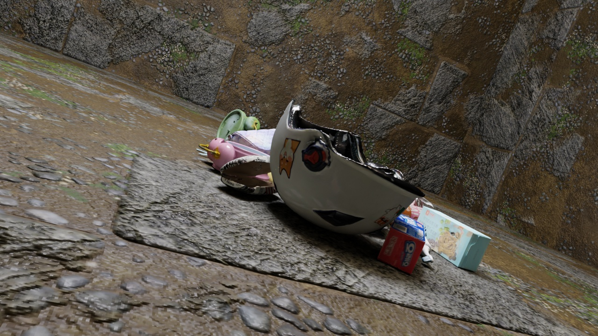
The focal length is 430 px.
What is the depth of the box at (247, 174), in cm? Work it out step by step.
Opposite edges: (220, 177), (271, 177)
True size ~ 9.0 cm
Size in pixels = 271 - 220 = 51 px
Depth = focal length * true size / size in pixels = 430 * 9.0 / 51 = 75.9 cm
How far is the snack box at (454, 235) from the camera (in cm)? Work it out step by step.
Opposite edges: (417, 219), (483, 254)
True size ~ 15.8 cm
Size in pixels = sqrt((483 - 417)**2 + (254 - 219)**2) = 75 px
Depth = focal length * true size / size in pixels = 430 * 15.8 / 75 = 90.6 cm
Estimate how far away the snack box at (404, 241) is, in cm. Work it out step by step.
Opposite edges: (415, 220), (393, 267)
True size ~ 8.7 cm
Size in pixels = sqrt((415 - 393)**2 + (267 - 220)**2) = 52 px
Depth = focal length * true size / size in pixels = 430 * 8.7 / 52 = 71.9 cm
